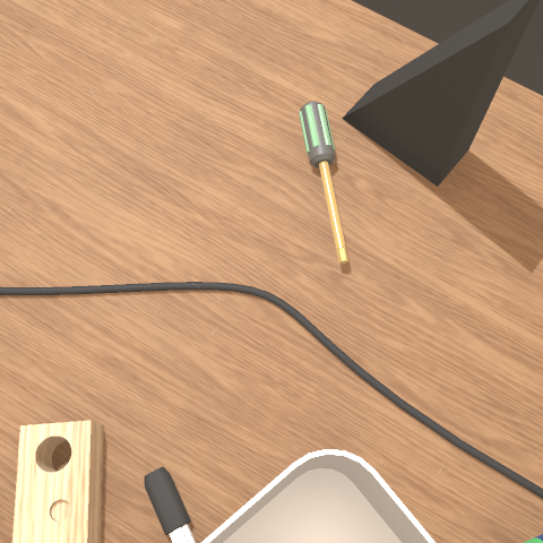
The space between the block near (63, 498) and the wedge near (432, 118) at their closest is 284 millimeters.
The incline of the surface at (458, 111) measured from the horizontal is 90 degrees.
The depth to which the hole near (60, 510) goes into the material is 3 millimeters.
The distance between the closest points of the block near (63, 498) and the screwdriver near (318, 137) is 191 millimeters.
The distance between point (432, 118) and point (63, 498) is 330 millimeters.
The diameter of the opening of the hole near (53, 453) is 22 millimeters.
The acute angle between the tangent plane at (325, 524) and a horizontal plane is 0 degrees.
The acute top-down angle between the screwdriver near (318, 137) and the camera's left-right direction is 81 degrees.
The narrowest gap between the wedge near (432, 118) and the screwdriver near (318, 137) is 14 millimeters.
